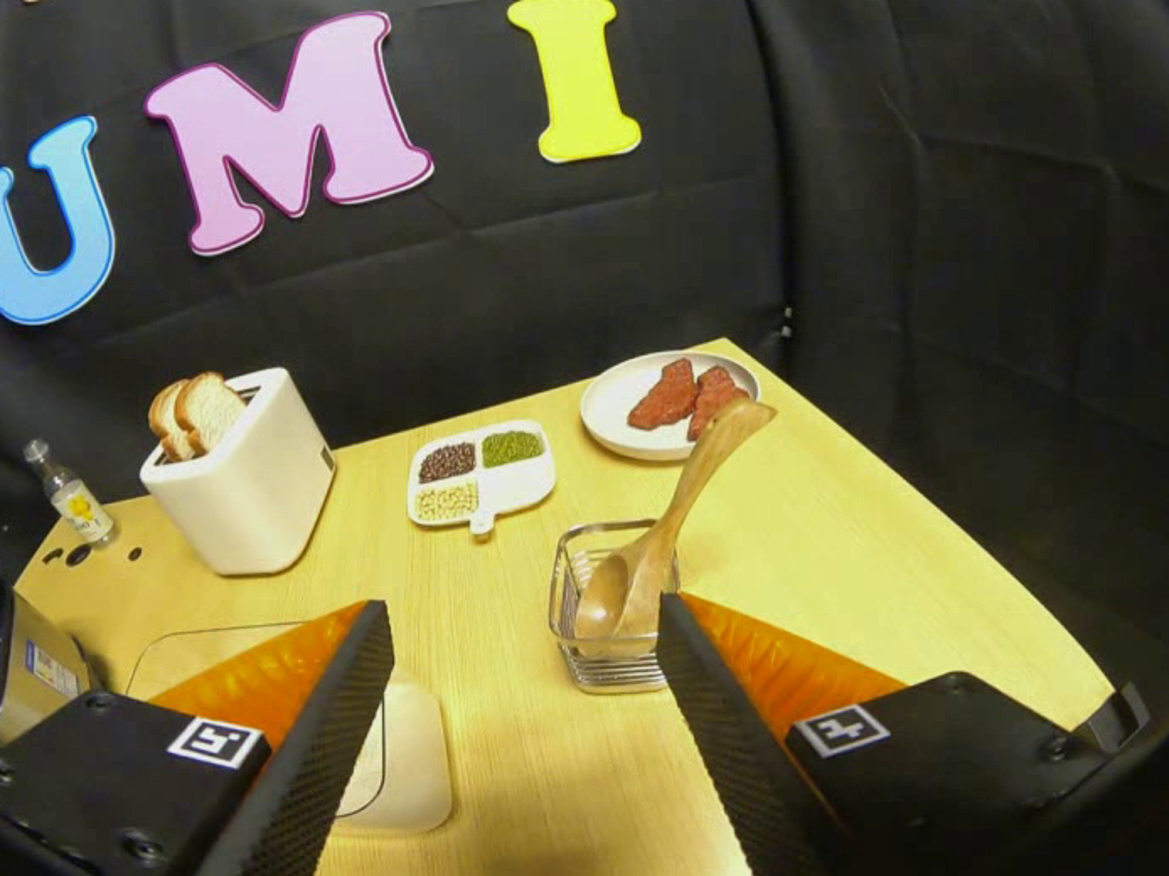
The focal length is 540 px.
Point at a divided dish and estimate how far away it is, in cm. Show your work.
Pixel: (480, 475)
Opposite edges: (406, 501), (552, 462)
Apparent span = √((552 − 406)² + (501 − 462)²) = 151 px
Physical span ≈ 16.0 cm
Distance = focal length × physical span ÷ apparent span = 540 × 16.0 ÷ 151 = 57.2 cm
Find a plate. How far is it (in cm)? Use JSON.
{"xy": [615, 416], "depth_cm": 60.6}
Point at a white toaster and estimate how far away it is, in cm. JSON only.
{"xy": [245, 484], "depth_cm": 44.3}
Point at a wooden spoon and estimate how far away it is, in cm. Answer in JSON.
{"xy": [674, 509], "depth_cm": 28.4}
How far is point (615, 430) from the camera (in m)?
0.580
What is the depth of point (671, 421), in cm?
56.9
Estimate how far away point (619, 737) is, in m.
0.257
